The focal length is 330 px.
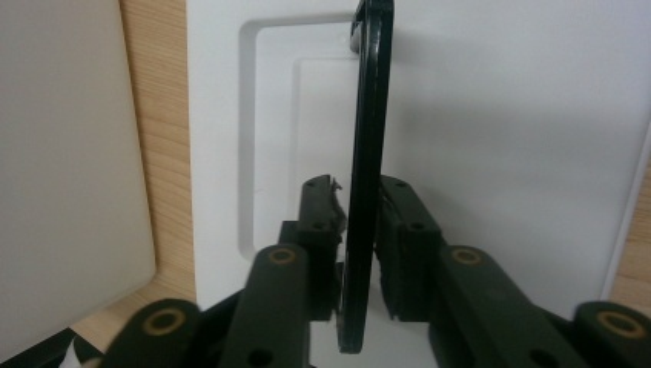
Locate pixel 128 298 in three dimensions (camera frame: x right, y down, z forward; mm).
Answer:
(-160, 93, 269)

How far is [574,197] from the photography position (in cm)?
10.3

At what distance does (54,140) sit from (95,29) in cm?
7.0

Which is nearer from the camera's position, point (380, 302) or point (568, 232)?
point (568, 232)

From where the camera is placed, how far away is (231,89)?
0.152 m

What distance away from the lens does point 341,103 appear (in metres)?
0.132

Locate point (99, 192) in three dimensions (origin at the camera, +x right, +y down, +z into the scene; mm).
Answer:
(-135, 5, 198)

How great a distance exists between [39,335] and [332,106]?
19.3cm

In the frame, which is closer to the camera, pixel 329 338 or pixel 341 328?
pixel 341 328

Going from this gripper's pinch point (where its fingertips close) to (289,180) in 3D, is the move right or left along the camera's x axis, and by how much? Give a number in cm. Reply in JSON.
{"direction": "left", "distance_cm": 2.5}

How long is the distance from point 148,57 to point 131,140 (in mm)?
54

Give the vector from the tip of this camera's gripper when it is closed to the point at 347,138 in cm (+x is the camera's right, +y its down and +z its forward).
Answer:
(0.0, -2.4, 2.1)

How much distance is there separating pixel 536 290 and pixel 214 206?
143mm

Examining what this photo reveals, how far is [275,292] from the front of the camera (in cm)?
6.1

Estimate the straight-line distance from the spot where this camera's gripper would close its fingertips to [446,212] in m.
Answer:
0.036

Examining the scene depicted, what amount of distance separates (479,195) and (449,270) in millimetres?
57

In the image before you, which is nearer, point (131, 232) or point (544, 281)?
point (544, 281)

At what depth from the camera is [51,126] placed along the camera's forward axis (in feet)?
0.567

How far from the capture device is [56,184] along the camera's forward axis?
6.94 inches

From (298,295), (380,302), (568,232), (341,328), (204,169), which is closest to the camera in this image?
(298,295)

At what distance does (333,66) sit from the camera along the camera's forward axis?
132 millimetres

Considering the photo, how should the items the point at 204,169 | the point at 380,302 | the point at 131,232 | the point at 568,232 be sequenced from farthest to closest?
1. the point at 131,232
2. the point at 204,169
3. the point at 380,302
4. the point at 568,232

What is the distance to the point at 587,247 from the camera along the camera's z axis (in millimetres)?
105

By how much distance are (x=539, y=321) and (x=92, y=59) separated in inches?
9.34

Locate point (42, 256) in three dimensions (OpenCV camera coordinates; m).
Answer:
(-0.148, 0.038, 0.173)

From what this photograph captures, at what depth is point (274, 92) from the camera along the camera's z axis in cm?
14.8

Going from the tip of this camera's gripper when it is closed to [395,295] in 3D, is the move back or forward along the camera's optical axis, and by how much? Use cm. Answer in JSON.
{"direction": "back", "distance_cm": 3.5}
